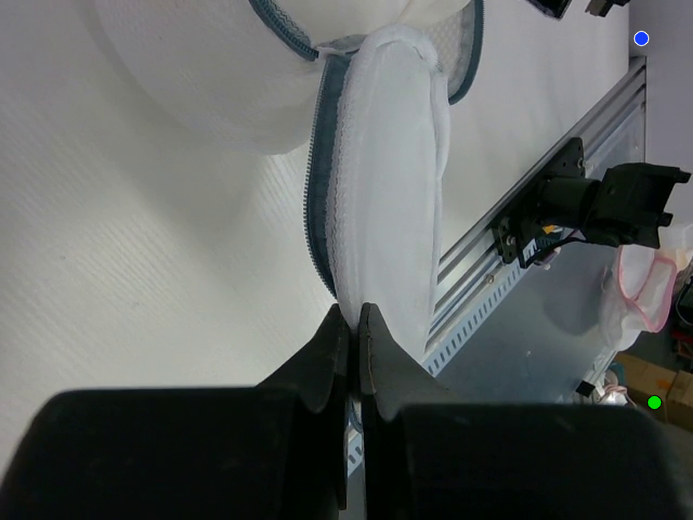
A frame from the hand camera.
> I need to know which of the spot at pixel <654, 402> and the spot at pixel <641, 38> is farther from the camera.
the spot at pixel <654, 402>
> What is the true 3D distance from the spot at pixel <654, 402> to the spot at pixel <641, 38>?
124.3 inches
